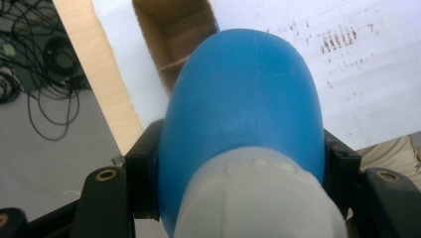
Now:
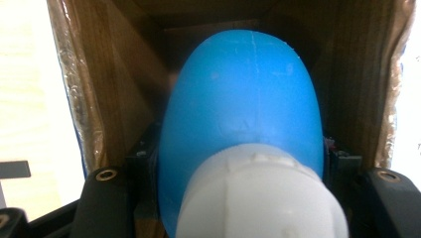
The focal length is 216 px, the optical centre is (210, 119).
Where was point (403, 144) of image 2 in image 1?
[320, 85]
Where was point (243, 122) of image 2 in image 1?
moved
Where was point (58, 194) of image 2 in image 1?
hidden
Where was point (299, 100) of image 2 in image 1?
moved
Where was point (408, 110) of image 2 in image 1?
[314, 66]
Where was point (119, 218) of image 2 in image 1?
on the gripper
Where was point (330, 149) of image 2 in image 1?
on the gripper
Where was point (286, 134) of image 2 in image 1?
moved
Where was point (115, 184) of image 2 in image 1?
on the gripper
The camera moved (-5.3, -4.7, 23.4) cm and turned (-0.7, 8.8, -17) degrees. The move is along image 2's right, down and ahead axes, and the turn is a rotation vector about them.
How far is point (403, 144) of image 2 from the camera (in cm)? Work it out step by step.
Match in image 1: (320, 85)
Lens distortion: small
Without the rotation = (320, 85) rotated by (0.7, -8.8, 17) degrees = (287, 111)
Disparity in x = 287 − 403 = -116 px
Pixels from centre = 287 − 210 = 77 px
Depth = (focal length × move right − pixels from centre × move ahead) ÷ disparity = (216 × (-5.3) − 77 × 23.4) ÷ (-116) = (-1144.8 − 1801.8) ÷ (-116) = -2946.6 ÷ (-116) = 25.4 cm
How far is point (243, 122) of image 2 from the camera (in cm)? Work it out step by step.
Match in image 1: it moved, so can't triangulate
Depth by eye ≈ 7.2 cm
